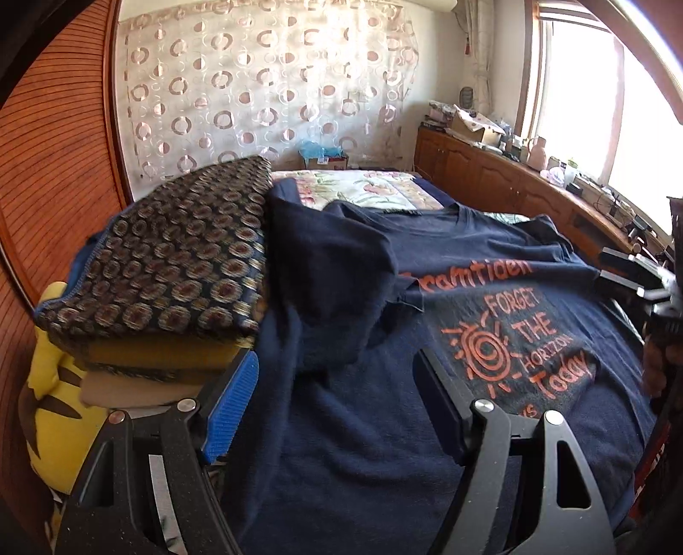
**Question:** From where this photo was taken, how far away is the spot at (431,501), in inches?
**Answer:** 4.1

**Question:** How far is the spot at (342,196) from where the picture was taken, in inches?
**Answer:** 40.9

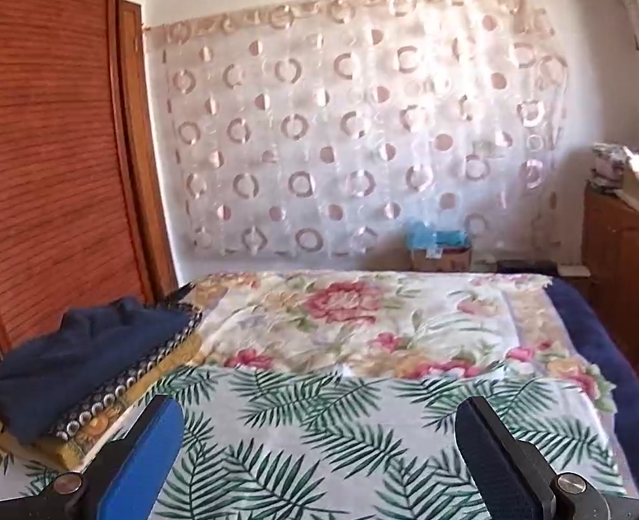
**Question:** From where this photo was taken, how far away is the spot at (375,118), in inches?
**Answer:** 80.0

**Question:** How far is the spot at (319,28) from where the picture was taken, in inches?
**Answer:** 75.8

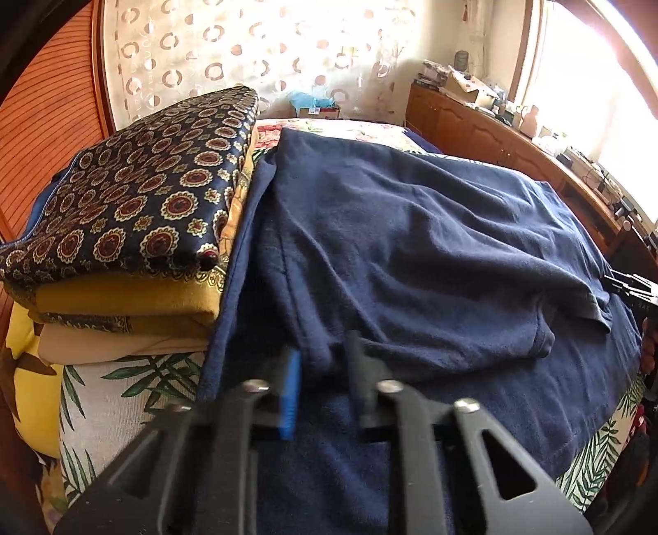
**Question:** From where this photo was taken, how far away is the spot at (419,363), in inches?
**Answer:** 4.5

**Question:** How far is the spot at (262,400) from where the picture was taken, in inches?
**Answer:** 2.8

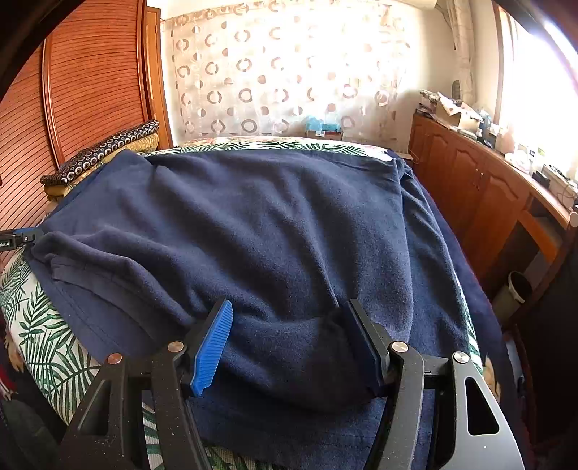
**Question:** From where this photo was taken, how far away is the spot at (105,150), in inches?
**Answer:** 12.0

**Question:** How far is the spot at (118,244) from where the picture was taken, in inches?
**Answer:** 5.9

